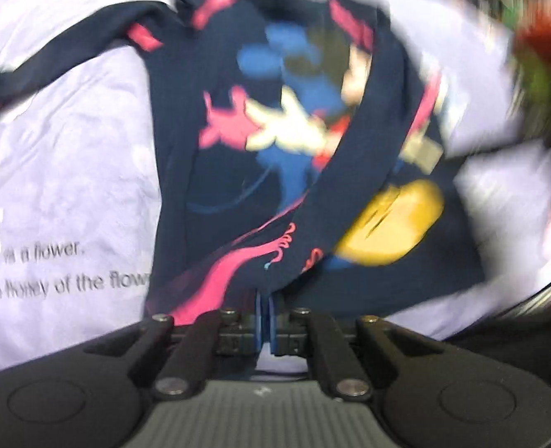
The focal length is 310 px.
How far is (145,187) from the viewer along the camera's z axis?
10.07 inches

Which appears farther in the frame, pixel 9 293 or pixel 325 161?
pixel 325 161

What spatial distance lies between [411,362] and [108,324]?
0.741 ft

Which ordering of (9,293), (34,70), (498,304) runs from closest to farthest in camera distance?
(9,293) → (34,70) → (498,304)

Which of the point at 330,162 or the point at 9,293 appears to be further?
the point at 330,162

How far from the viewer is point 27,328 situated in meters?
0.184

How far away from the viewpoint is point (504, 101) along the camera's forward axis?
1.476 ft

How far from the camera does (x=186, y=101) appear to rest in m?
0.290

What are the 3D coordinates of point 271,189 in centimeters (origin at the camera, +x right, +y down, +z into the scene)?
(-0.4, -3.3, 28.7)

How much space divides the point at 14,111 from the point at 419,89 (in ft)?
1.803

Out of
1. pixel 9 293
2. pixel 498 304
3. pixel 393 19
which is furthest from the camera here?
pixel 393 19

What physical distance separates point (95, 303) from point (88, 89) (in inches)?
9.01

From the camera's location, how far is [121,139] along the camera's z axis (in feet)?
0.861

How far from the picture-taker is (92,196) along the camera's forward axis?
0.238m

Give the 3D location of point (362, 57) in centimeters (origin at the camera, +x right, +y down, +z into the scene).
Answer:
(13.2, -24.8, 39.8)

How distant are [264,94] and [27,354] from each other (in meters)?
0.355

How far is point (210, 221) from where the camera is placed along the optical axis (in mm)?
262

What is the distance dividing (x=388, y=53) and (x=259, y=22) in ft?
0.675

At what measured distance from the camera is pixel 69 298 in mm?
206

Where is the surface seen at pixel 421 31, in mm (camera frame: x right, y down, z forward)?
(298, -386, 476)

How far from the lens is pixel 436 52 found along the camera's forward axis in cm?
46.5

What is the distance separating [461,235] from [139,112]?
15.80 inches
